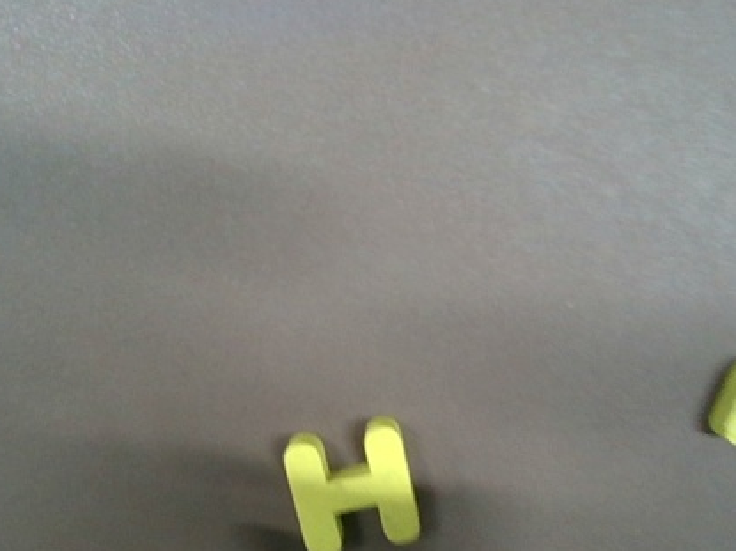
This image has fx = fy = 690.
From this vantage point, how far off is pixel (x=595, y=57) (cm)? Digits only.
16
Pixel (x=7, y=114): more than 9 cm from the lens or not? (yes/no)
yes
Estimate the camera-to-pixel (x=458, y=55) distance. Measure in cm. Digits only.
16
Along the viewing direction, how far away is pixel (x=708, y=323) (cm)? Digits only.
17
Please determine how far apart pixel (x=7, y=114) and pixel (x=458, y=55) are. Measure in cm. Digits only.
10
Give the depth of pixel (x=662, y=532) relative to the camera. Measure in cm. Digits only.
18
